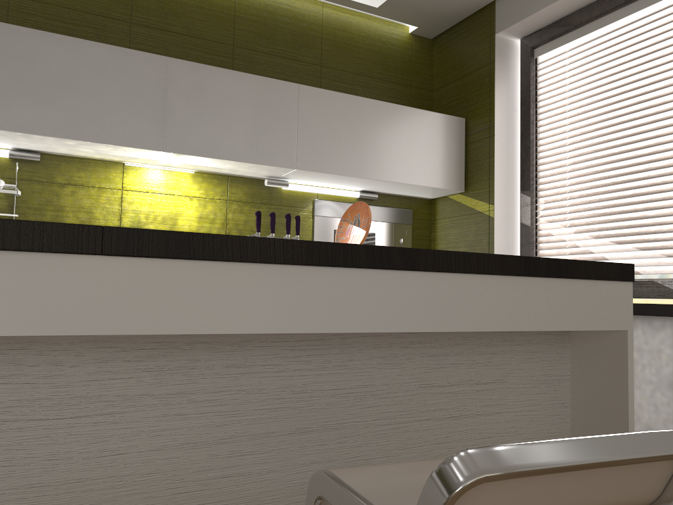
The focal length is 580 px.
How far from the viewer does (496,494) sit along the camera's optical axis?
67 cm

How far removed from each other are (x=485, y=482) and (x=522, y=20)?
9.70 ft

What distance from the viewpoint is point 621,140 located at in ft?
35.6

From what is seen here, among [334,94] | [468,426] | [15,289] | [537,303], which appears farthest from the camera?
[334,94]

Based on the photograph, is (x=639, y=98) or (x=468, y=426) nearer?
(x=468, y=426)

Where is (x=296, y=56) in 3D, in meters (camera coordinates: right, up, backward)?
(-0.22, 1.10, -3.27)

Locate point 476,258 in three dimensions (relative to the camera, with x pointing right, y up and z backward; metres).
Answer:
(0.35, -0.01, -1.45)

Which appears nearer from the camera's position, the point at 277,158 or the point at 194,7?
the point at 277,158

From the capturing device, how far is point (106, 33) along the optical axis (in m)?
2.80

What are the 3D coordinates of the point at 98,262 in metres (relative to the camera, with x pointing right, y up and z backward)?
(-0.43, -0.02, -1.04)

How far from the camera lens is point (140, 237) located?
1.07m

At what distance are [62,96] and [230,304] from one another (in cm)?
171

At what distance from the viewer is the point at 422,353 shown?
1609 mm

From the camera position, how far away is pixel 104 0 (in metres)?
2.81

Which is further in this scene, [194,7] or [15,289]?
[194,7]

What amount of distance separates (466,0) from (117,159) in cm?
206

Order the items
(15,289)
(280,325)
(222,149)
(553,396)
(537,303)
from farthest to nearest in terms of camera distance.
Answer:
(222,149)
(553,396)
(537,303)
(280,325)
(15,289)

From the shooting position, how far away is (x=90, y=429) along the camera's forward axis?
121cm

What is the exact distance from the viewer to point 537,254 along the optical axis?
3.13 metres

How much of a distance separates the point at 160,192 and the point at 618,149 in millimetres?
10166

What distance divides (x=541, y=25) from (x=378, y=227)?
140 cm

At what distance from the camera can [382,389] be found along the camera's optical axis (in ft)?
5.06

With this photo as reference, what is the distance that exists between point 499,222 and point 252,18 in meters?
1.74
